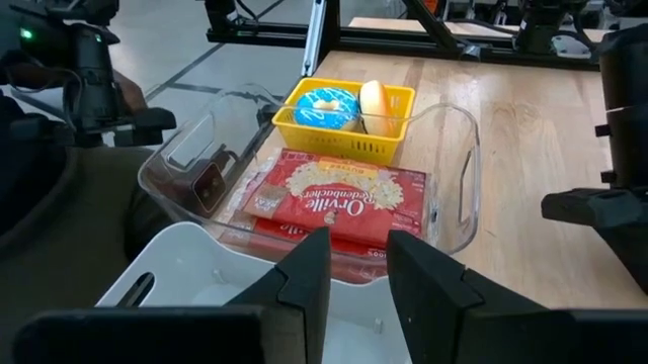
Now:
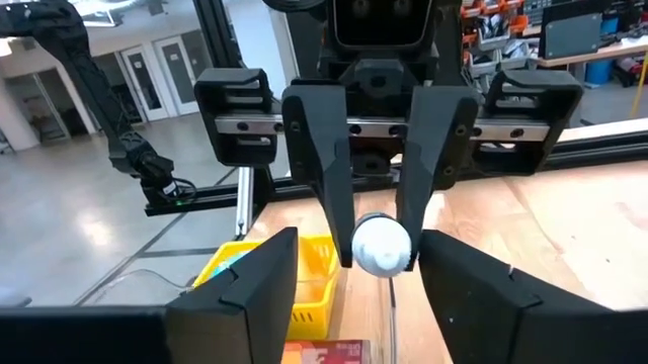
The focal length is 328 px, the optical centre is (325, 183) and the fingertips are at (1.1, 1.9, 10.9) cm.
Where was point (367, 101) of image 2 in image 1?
out of view
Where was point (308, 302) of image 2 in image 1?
[383, 136]
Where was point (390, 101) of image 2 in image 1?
out of view
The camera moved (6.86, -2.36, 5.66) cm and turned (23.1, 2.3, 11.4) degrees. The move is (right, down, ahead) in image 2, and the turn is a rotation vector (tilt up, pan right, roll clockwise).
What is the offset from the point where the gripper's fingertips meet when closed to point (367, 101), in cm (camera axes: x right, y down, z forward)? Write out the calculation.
Match in image 1: out of view, so can't triangulate
Depth by eye ~ 16.5 cm
Right of the camera = (x - centre x) * depth / focal length = (367 - 325) * 16.5 / 328 = 2.1 cm
Down from the camera = (y - centre y) * depth / focal length = (101 - 183) * 16.5 / 328 = -4.1 cm
From the fingertips = (right, down, depth) - fingertips = (2.1, -4.1, 16.5) - (1.1, 1.9, 10.9) = (1.0, -6.0, 5.6) cm
Between the fingers? no
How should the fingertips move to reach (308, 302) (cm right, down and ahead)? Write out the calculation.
Match in image 1: (383, 136)
Lens distortion: small
With the camera's turn undone = (383, 136) rotated by (-23.1, -2.3, -11.4) degrees = (373, 260)
Disparity in x = 373 - 308 = 65 px
Pixels from centre = 373 - 325 = 48 px
Depth = (focal length * move right - pixels from centre * move ahead) / disparity = (328 * 6.86 - 48 * 5.66) / 65 = (2250.08 - 271.68) / 65 = 1978.4 / 65 = 30.4 cm
Right of the camera = (x - centre x) * depth / focal length = (308 - 325) * 30.4 / 328 = -1.6 cm
Down from the camera = (y - centre y) * depth / focal length = (302 - 183) * 30.4 / 328 = 11.0 cm
From the fingertips = (right, down, depth) - fingertips = (-1.6, 11.0, 30.4) - (1.1, 1.9, 10.9) = (-2.7, 9.1, 19.5) cm
Between the fingers? no
